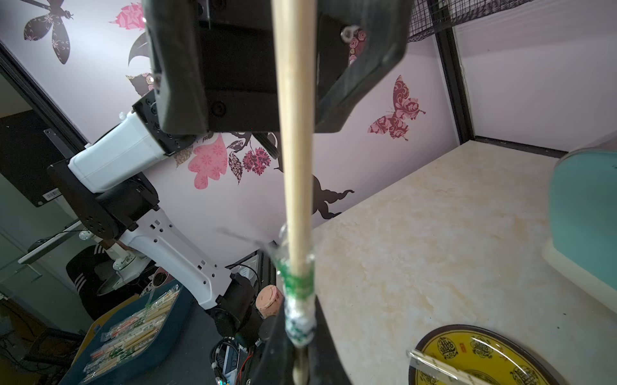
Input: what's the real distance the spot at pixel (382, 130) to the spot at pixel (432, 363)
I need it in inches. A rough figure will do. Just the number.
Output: 23
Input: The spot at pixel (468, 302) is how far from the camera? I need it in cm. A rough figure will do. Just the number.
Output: 34
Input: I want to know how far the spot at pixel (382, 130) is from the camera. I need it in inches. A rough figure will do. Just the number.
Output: 28
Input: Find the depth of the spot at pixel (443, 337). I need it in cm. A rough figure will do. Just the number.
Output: 31
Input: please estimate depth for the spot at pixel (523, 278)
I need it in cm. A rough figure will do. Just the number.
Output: 33
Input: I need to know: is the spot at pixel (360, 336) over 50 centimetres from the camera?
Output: No
